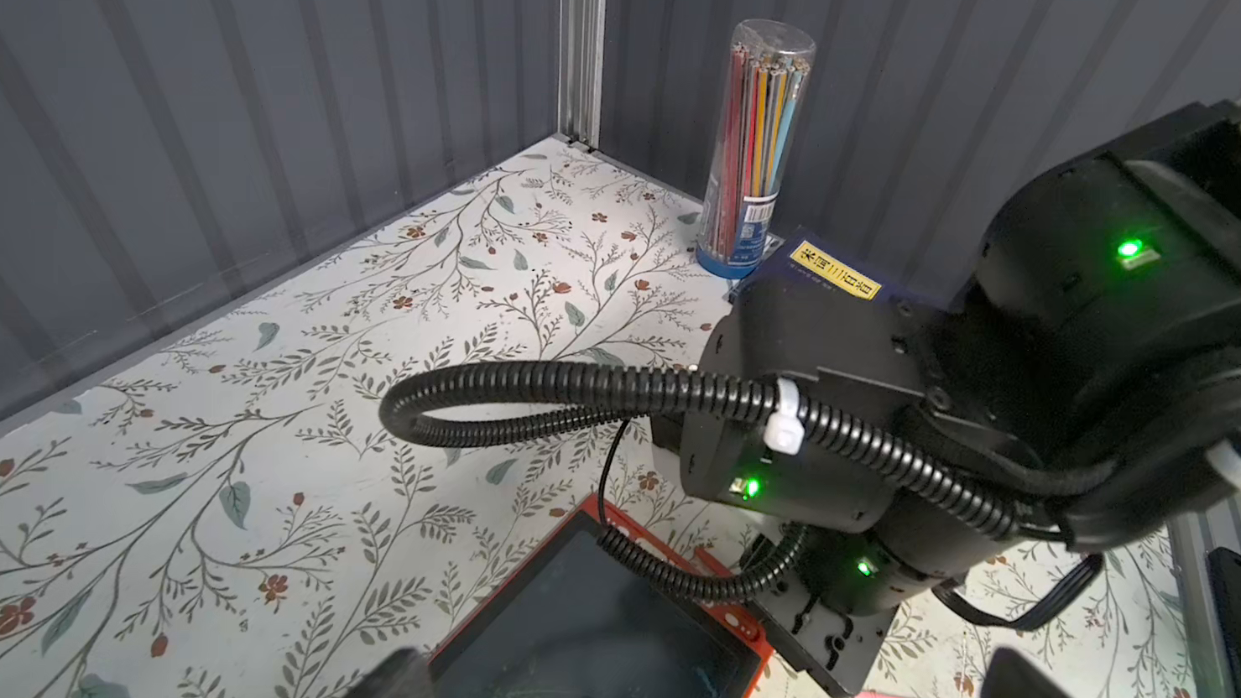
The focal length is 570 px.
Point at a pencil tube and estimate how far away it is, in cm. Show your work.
Location: (772, 50)
Endpoints: (716, 141), (785, 157)
Span in pixels = sqrt((785 - 716)**2 + (157 - 141)**2) = 71 px
Real span ~ 6.0 cm
Depth = focal length * real span / span in pixels = 570 * 6.0 / 71 = 48.2 cm
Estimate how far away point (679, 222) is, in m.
0.612
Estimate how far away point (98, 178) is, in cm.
34.6
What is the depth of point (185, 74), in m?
0.363
